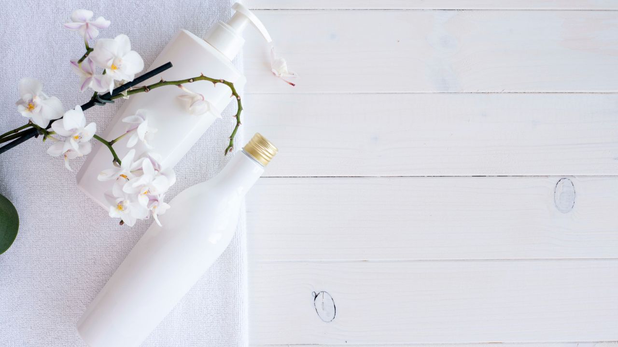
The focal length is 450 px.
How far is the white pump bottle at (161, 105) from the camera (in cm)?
40.2
